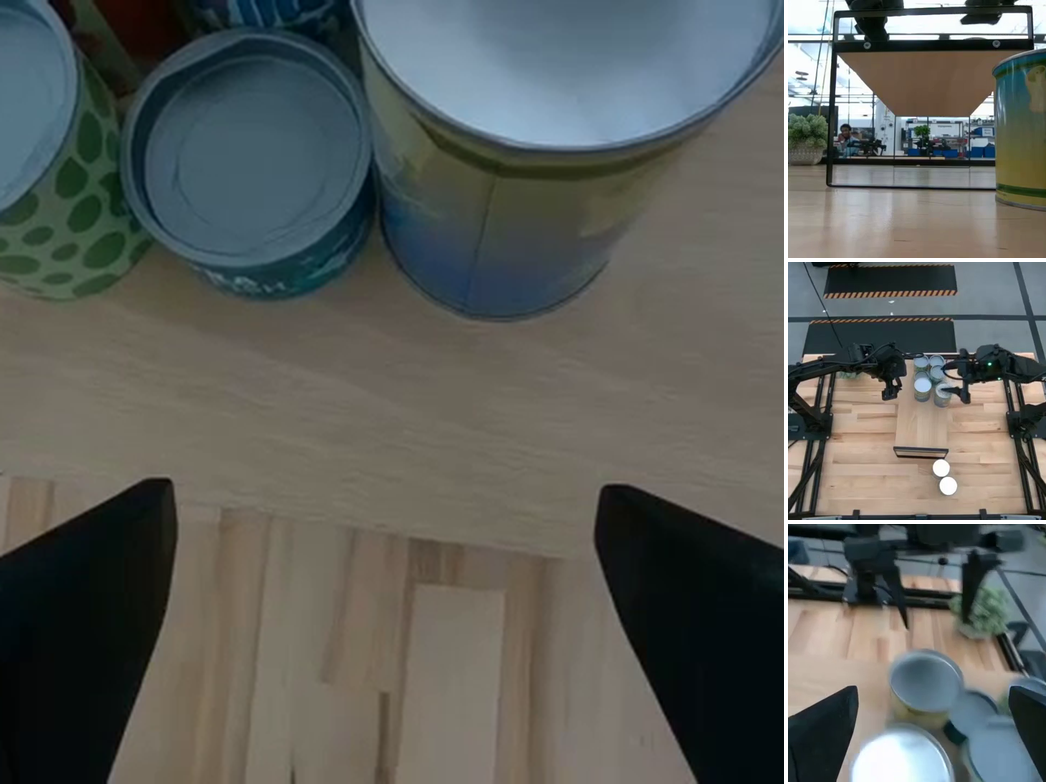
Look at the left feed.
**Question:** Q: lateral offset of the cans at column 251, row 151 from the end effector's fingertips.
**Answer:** 3 centimeters to the left

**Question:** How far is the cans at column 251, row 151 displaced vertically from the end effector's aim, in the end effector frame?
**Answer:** 5 centimeters up

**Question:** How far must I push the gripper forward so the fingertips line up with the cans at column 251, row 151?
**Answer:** 10 centimeters

